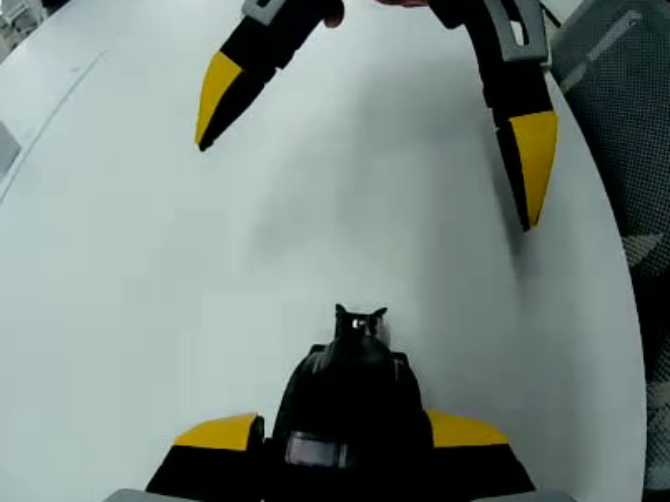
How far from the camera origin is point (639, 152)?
24.3cm

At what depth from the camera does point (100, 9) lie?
53.6cm

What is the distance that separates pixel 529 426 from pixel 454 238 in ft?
0.40

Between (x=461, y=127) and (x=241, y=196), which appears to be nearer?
(x=241, y=196)

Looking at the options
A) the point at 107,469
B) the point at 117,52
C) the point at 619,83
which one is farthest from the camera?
the point at 117,52

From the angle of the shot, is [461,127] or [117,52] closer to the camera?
[461,127]

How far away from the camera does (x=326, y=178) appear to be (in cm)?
23.1

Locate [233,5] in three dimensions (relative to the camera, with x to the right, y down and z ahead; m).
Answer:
(-0.148, -0.348, 0.397)

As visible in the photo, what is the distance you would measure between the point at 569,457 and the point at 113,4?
39.84 inches

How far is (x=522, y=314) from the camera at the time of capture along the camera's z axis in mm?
185

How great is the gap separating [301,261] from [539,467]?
185 mm

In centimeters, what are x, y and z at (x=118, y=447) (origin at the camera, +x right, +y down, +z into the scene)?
(-12.7, 11.3, 15.3)

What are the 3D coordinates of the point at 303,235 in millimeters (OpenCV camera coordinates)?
(-19, -10, 211)

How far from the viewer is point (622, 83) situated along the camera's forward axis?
0.24m

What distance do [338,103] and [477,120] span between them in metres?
0.11

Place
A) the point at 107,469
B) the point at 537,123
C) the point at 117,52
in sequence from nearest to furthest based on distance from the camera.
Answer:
the point at 537,123 < the point at 107,469 < the point at 117,52

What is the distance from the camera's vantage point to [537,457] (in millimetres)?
147

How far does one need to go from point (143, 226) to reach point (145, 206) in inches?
0.71

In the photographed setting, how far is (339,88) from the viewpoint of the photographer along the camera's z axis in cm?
27.6

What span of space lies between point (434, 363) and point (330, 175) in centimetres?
13.6

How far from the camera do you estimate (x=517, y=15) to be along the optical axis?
0.352 ft

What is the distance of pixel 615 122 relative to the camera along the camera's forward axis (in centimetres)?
26.2
